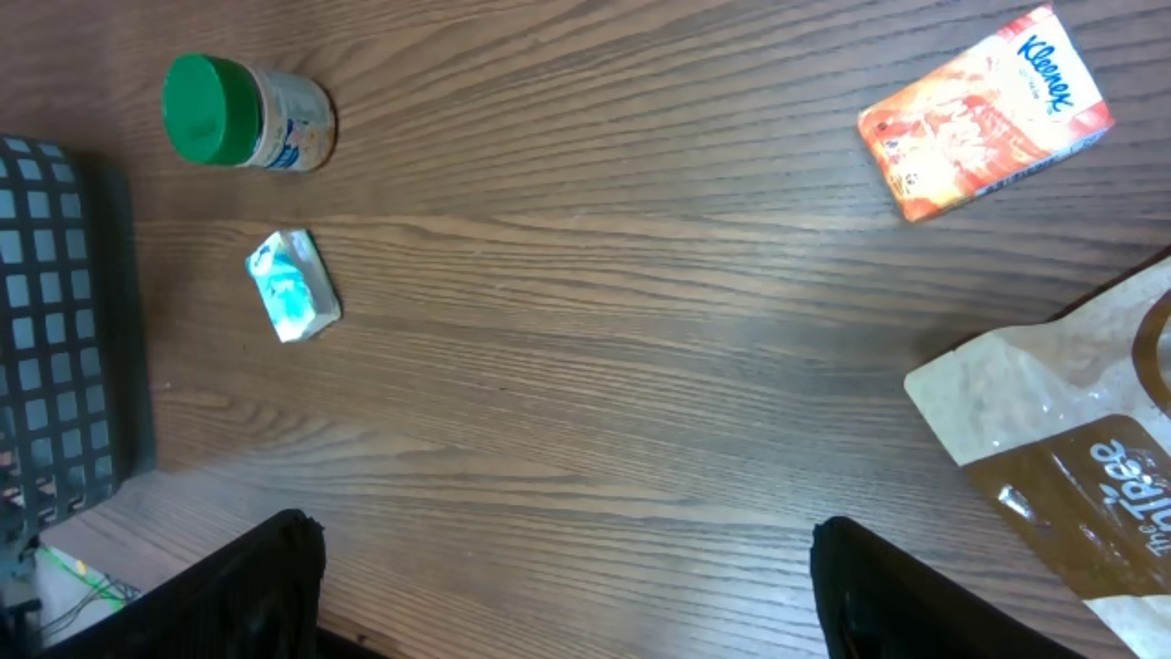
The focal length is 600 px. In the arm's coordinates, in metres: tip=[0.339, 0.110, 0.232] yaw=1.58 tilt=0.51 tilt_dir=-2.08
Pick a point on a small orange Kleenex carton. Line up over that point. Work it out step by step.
Small orange Kleenex carton: pixel (1007, 110)
Going straight down, the gripper lands at: (784, 319)
Error right in the image ≈ 0.081 m
Error up in the image ≈ 0.094 m
Image right, in the arm's axes = (cos(yaw), sin(yaw)) = (cos(1.58), sin(1.58)) = (-0.009, 1.000)
Image up, in the arm's axes = (-sin(yaw), cos(yaw)) = (-1.000, -0.009)
Move = error right × image right + error up × image up = 0.081 × (-0.009, 1.000) + 0.094 × (-1.000, -0.009) = (-0.095, 0.080) m
New position = tip + move = (0.339, 0.110) + (-0.095, 0.080) = (0.244, 0.190) m
Length of the move = √((-0.095)² + 0.080²) = 0.124 m
Lined up already (within 0.02 m)? 0.124 ≥ 0.02, so no
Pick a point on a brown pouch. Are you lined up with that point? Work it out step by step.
Brown pouch: pixel (1043, 401)
Going straight down, the gripper lands at: (784, 319)
Error right in the image ≈ 0.103 m
Error up in the image ≈ -0.016 m
Image right, in the arm's axes = (cos(yaw), sin(yaw)) = (cos(1.58), sin(1.58)) = (-0.009, 1.000)
Image up, in the arm's axes = (-sin(yaw), cos(yaw)) = (-1.000, -0.009)
Move = error right × image right + error up × image up = 0.103 × (-0.009, 1.000) + (-0.016) × (-1.000, -0.009) = (0.015, 0.103) m
New position = tip + move = (0.339, 0.110) + (0.015, 0.103) = (0.354, 0.213) m
Length of the move = √(0.015² + 0.103²) = 0.104 m
Lined up (within 0.02 m)? 0.104 ≥ 0.02, so no
